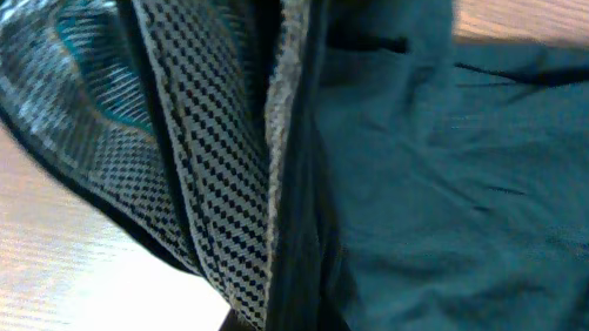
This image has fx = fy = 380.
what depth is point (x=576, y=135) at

approximately 0.311 m

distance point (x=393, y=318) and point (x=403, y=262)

approximately 0.042 m

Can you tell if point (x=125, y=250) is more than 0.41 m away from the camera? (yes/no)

no

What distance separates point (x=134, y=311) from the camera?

approximately 0.257 m

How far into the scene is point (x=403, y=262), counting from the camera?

approximately 0.285 m

